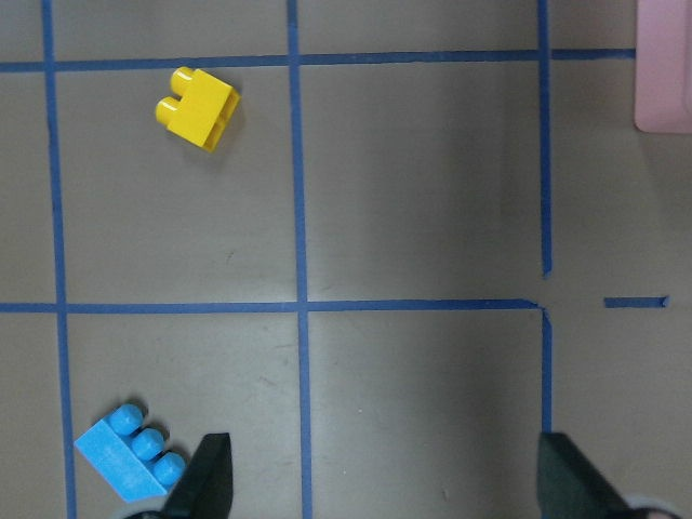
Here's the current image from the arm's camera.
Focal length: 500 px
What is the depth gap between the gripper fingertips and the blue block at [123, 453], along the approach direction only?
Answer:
29.7 cm more.
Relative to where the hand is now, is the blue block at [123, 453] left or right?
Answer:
Should be left.
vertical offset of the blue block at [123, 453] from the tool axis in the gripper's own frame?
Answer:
The gripper should go 16.0 cm down.
